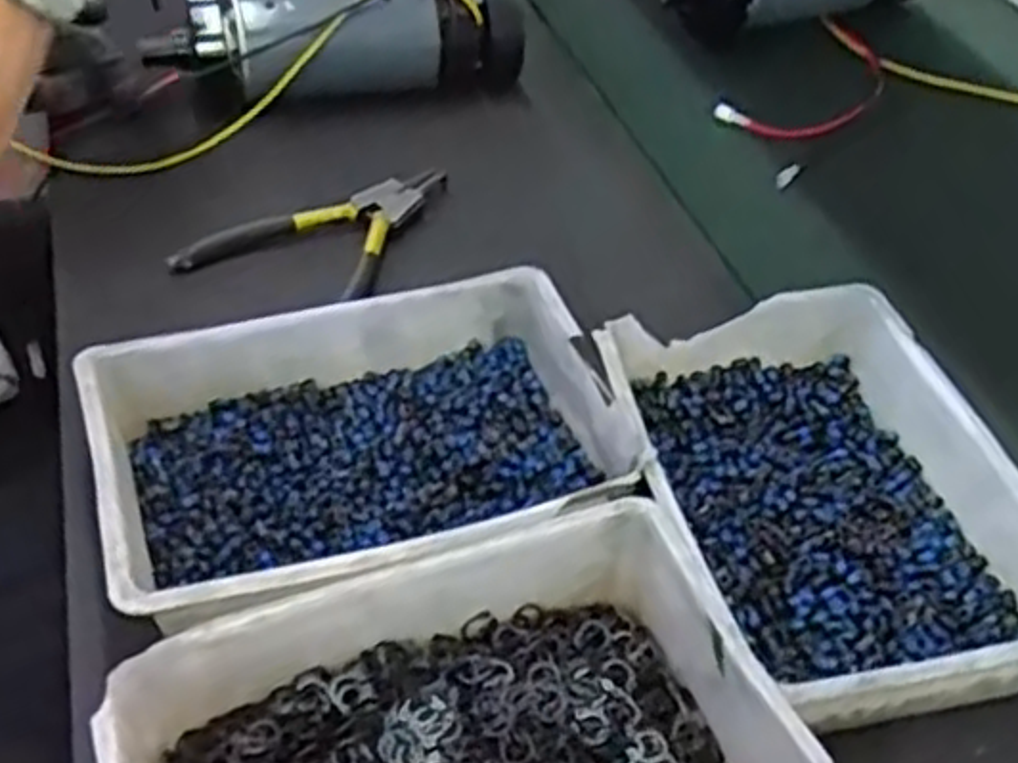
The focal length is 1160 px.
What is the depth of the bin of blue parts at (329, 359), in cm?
47.2
